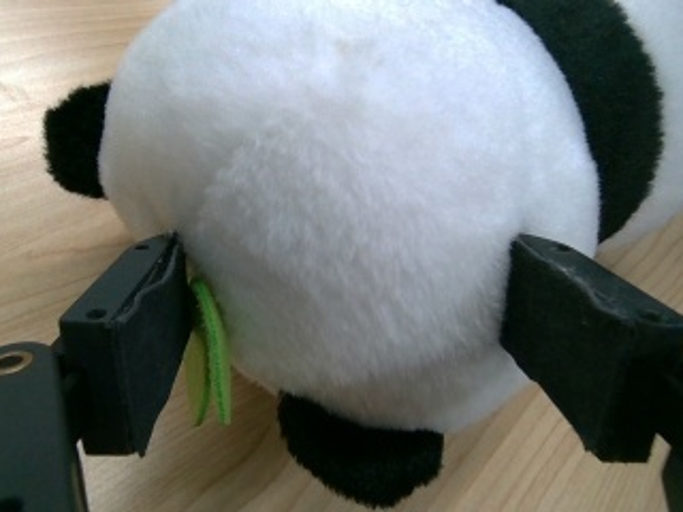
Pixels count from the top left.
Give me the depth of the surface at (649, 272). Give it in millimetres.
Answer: 267 millimetres
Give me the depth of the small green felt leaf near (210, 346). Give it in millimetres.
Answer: 93 millimetres
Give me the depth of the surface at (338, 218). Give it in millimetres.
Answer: 93 millimetres
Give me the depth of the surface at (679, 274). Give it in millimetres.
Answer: 275 millimetres
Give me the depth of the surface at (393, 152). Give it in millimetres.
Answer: 94 millimetres
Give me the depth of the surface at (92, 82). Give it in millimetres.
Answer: 215 millimetres
